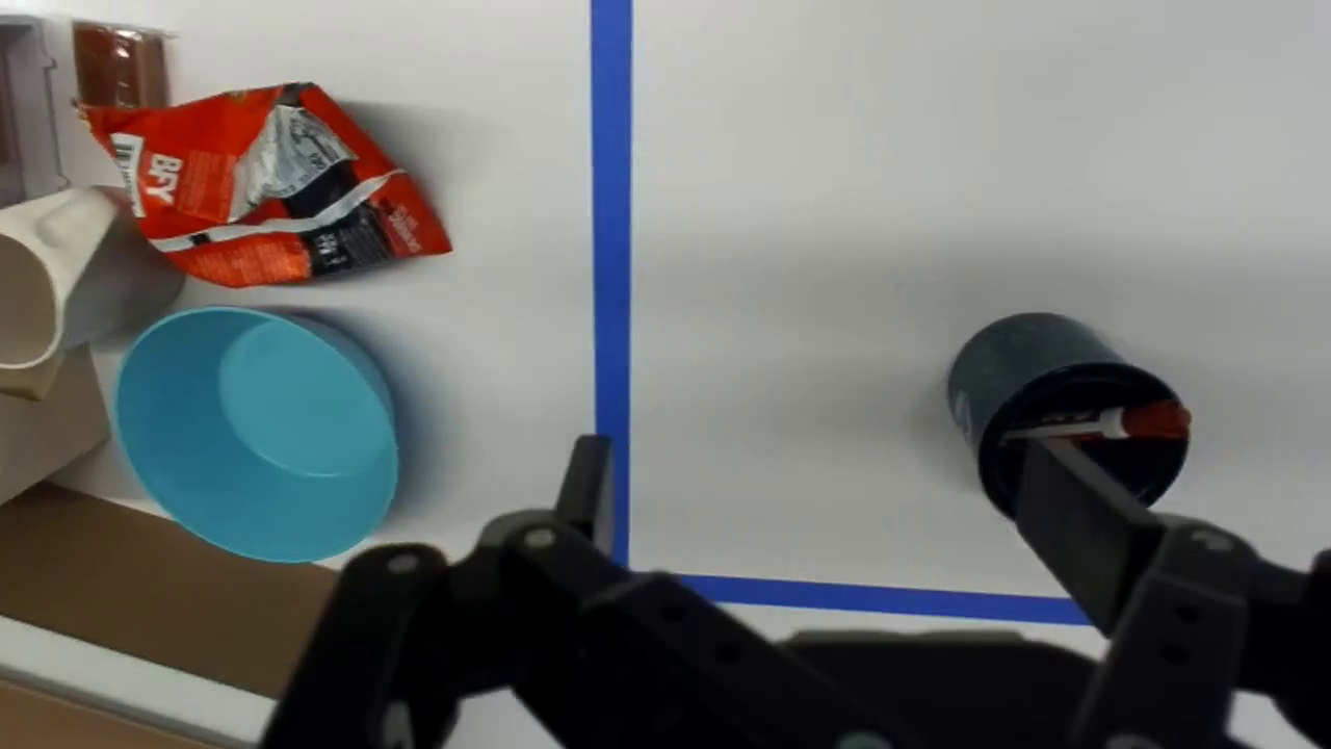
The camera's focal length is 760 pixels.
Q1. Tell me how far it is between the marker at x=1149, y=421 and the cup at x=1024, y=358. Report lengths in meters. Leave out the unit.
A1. 0.066

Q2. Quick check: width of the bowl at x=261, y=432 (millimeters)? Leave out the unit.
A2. 178

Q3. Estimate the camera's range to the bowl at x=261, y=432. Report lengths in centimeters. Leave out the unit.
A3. 53.6

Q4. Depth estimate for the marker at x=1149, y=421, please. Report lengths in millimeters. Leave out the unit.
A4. 387

